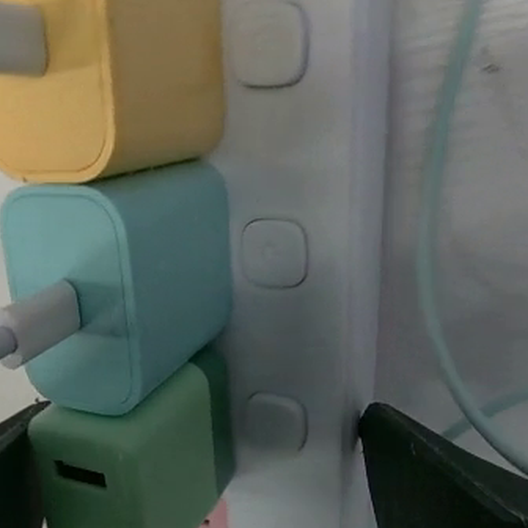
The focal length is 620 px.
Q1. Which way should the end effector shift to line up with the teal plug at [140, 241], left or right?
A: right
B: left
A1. B

